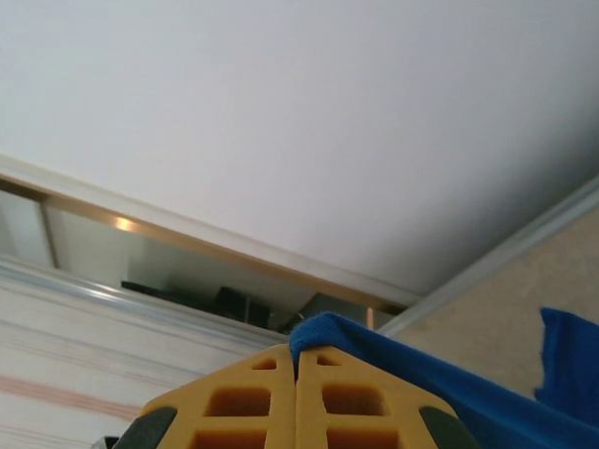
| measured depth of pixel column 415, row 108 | 564 mm |
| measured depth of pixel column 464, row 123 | 573 mm |
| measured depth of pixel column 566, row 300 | 525 mm |
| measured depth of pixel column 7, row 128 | 684 mm |
